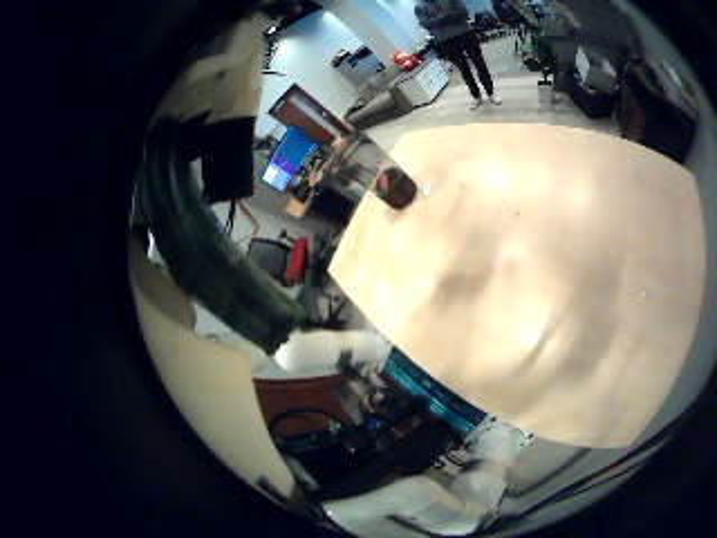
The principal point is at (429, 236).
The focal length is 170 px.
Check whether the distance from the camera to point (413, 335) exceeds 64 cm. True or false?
False.
